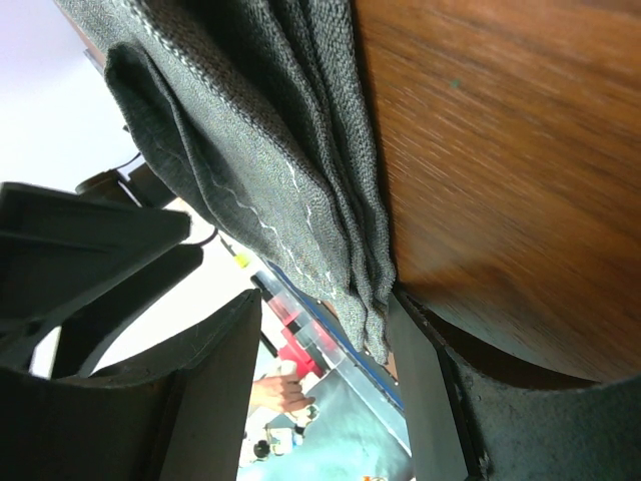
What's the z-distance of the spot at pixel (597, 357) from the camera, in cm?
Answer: The spot at pixel (597, 357) sits about 7.4 cm away.
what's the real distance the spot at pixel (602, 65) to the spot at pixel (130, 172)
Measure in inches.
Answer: They're about 22.0 in apart.
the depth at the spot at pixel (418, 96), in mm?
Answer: Depth: 66 mm.
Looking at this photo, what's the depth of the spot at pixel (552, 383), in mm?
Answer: It's 63 mm away.
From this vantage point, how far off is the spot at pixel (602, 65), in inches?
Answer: That's 1.6 in.
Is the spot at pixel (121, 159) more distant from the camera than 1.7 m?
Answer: no
